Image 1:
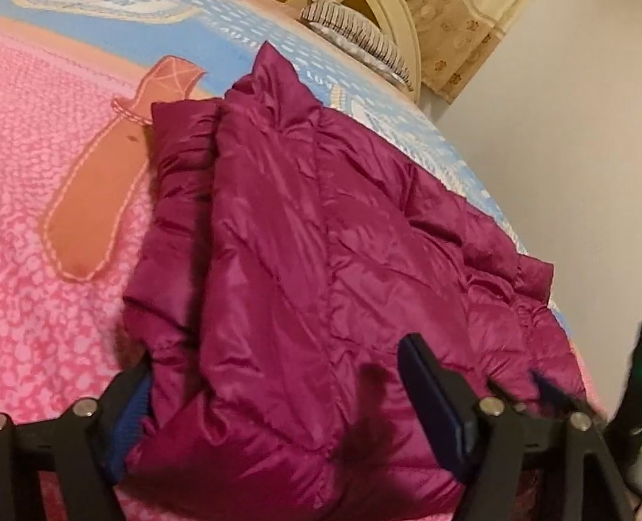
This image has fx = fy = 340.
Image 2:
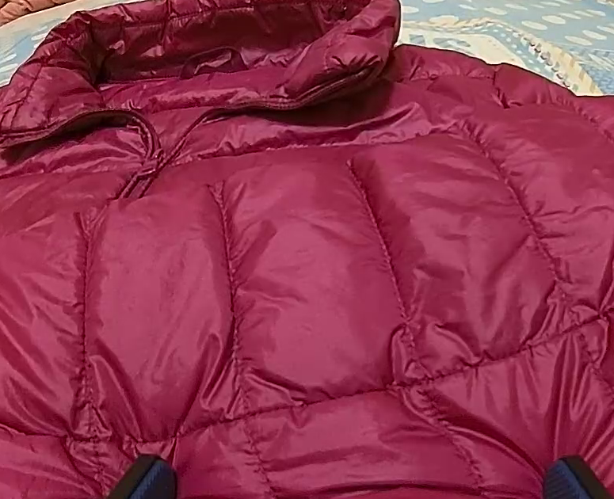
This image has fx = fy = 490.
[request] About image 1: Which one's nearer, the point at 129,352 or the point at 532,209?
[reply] the point at 129,352
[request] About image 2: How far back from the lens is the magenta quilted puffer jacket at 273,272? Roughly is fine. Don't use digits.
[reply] twelve centimetres
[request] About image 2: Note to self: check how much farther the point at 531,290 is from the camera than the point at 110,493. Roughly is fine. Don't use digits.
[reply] three centimetres
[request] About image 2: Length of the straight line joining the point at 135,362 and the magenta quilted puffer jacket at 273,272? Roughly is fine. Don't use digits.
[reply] four centimetres
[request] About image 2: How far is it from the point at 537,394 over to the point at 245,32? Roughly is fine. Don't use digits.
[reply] twenty-six centimetres
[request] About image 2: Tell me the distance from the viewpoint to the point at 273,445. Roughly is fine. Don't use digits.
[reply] ten centimetres
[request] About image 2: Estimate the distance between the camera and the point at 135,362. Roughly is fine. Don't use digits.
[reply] eleven centimetres
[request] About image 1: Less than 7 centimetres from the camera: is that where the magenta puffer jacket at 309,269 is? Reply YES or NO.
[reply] NO
